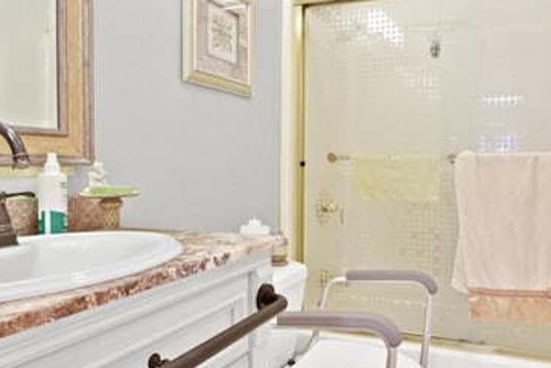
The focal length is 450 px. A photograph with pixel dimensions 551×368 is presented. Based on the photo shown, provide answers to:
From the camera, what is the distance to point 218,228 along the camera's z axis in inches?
63.7

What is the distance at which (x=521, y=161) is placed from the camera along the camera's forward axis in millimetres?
1519

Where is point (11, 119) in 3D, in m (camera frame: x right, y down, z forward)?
(-0.52, -0.13, 1.00)

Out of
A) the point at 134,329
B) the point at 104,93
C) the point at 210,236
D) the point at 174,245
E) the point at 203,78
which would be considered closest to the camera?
the point at 134,329

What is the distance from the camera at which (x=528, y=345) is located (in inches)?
62.7

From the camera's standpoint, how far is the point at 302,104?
206 cm

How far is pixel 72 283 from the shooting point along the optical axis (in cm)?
56

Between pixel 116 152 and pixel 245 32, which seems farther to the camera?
pixel 245 32

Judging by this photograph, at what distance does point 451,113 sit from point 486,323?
840mm

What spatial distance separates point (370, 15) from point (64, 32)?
1.27 meters

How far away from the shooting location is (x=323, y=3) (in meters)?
2.01

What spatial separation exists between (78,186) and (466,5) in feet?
4.98

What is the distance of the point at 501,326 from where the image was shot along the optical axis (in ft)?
5.39

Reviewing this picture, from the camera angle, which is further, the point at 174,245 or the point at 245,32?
the point at 245,32

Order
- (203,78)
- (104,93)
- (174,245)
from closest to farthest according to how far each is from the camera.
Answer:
1. (174,245)
2. (104,93)
3. (203,78)

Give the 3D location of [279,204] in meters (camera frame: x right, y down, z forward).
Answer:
(0.03, 0.09, 2.03)

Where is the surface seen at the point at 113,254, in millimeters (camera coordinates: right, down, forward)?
(-284, 127, 879)

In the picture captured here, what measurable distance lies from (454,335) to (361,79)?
44.6 inches

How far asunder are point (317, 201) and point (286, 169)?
0.20m

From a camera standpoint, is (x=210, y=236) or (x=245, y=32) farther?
(x=245, y=32)

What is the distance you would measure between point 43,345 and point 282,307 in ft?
1.51

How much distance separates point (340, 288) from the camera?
6.62 feet

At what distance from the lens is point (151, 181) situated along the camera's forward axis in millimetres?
1338
